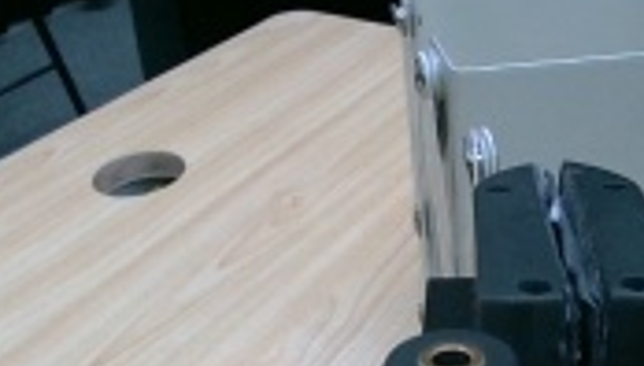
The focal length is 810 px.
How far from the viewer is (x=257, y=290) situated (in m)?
0.379

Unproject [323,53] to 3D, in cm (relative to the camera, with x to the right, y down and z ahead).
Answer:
(0.4, -9.3, 60.6)

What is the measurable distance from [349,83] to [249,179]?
12.9 cm

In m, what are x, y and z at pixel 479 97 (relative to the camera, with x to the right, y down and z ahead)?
(0.034, -0.018, 0.172)

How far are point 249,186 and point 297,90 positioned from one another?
0.119 m

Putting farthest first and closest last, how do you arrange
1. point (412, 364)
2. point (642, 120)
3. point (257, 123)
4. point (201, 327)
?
point (257, 123), point (201, 327), point (642, 120), point (412, 364)

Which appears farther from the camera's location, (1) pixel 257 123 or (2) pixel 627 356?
(1) pixel 257 123

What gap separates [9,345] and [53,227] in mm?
91

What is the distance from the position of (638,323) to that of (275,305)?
11.75 inches

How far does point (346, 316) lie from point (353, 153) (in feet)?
0.474

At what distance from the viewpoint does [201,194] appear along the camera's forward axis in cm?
45.7

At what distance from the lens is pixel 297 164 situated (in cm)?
47.4

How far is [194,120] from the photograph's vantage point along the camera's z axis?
1.760 feet

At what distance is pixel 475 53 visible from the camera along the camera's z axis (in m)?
0.251

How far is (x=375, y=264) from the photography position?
384 mm

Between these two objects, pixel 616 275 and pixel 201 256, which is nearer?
pixel 616 275

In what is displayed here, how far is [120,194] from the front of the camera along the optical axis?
1.539 feet

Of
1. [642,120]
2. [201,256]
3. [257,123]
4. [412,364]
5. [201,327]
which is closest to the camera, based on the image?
[412,364]

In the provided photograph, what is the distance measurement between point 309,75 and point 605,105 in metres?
0.411

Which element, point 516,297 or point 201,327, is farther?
point 201,327

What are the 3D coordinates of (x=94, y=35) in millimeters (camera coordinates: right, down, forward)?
(-609, -403, 2455)

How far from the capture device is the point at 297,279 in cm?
38.2

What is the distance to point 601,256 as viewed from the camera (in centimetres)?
8.6
